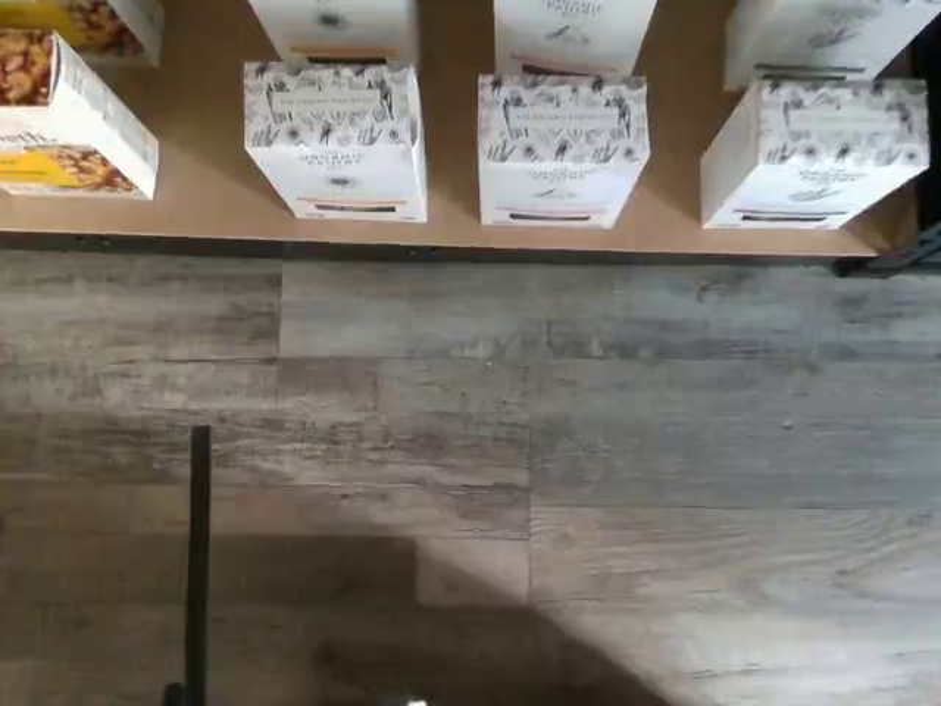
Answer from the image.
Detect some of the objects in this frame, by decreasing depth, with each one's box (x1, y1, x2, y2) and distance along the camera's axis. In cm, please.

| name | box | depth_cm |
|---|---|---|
| white patterned box | [494, 0, 656, 75] | 71.4 |
| white patterned box | [725, 0, 941, 90] | 71.3 |
| yellow and white box | [0, 29, 159, 199] | 66.1 |
| white patterned box | [478, 75, 650, 228] | 63.0 |
| yellow and white box | [244, 63, 428, 222] | 63.0 |
| white patterned box | [701, 79, 929, 229] | 62.4 |

